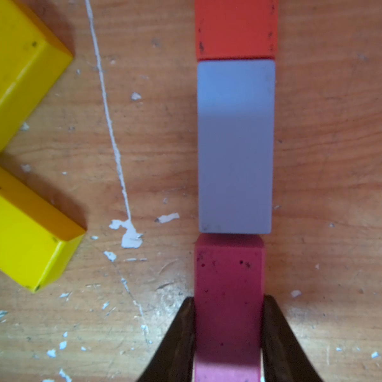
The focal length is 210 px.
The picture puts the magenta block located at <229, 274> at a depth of 82 mm.
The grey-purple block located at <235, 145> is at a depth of 78 mm.
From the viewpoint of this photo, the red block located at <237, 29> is 73 mm away.
